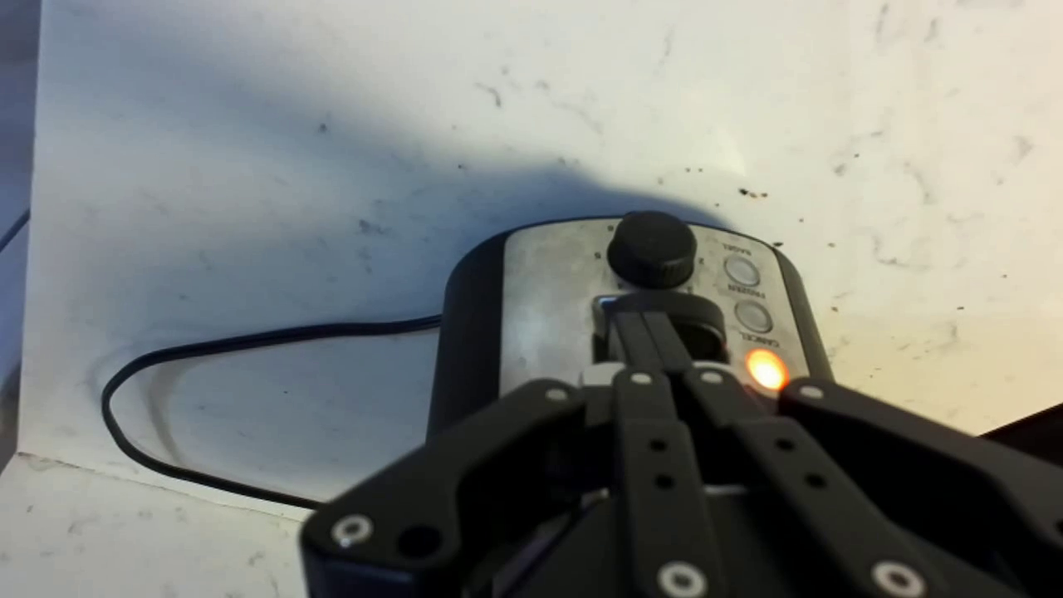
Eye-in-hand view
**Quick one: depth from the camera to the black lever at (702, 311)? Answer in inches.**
7.5 in from the camera.

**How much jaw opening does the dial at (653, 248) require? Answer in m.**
roughly 0.028 m

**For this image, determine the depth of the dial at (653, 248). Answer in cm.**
Depth: 19.2 cm.

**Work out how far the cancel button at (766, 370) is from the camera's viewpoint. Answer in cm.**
Roughly 18.4 cm.

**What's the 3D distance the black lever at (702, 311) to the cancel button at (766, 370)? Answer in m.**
The distance is about 0.026 m.

